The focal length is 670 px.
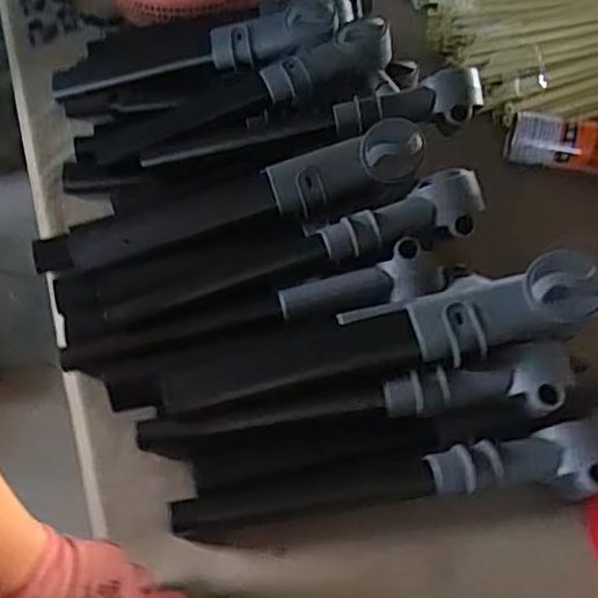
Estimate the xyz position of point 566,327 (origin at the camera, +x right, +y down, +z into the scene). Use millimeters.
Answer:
(228, 25, 622)

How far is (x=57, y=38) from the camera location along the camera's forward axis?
1096mm

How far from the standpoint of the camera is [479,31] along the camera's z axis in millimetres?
1057

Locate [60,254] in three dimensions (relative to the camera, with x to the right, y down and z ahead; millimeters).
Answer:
(-283, -52, 764)

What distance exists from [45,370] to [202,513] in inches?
40.27

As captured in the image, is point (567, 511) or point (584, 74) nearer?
point (567, 511)

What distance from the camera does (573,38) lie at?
1.063 metres

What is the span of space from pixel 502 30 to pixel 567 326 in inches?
23.68

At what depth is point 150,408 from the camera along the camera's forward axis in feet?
2.114

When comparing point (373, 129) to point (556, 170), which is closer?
point (373, 129)

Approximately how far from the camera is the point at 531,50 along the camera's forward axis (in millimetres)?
1047

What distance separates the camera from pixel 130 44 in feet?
3.304

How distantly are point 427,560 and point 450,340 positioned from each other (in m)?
0.190

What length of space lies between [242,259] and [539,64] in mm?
588

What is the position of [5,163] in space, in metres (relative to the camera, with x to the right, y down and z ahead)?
(-0.893, -0.408, 1.938)

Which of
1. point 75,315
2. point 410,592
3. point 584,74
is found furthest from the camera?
point 584,74

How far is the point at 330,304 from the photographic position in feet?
2.202

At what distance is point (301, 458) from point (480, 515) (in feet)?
0.527

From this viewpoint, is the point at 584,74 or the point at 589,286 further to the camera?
the point at 584,74

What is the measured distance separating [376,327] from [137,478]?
270 mm

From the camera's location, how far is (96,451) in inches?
25.45

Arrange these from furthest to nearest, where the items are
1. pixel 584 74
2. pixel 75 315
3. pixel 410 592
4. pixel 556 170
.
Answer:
pixel 584 74
pixel 556 170
pixel 75 315
pixel 410 592

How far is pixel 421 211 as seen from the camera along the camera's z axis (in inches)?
26.99
